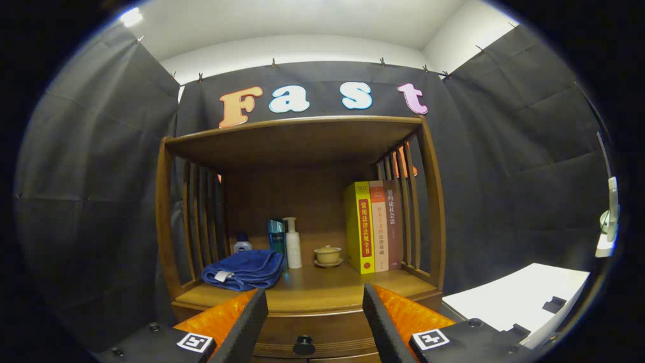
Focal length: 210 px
Tell me: point (198, 252) or point (416, 154), which is nearer the camera?
A: point (198, 252)
B: point (416, 154)
A: point (198, 252)

Tell me: point (336, 238) or point (435, 90), which is nearer the camera?
A: point (435, 90)
B: point (336, 238)
B: point (336, 238)

Tell me: point (353, 288) or point (453, 255), which is nearer the camera?
A: point (453, 255)
B: point (353, 288)
B: point (353, 288)

distance camera point (392, 81)
A: 1349 mm
B: 940 mm
A: 1349 mm

Report the point-to-point distance between point (416, 154) and point (453, 255).
A: 715 mm
B: 326 mm
A: 715 mm

